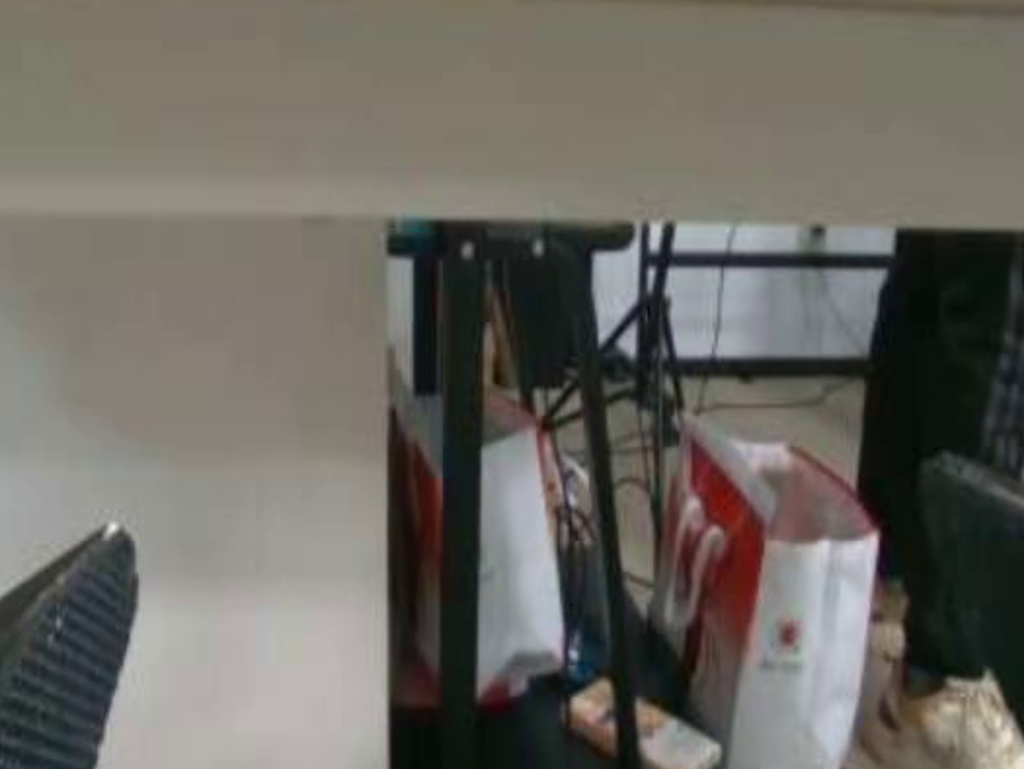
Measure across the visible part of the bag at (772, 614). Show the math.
True size ≈ 30.4 cm
Edges: (654, 597), (867, 629)
Size in pixels = √((867 − 654)² + (629 − 597)²) = 215 px
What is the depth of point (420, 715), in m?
1.205
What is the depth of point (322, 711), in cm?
91.1
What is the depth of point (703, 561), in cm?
130.8
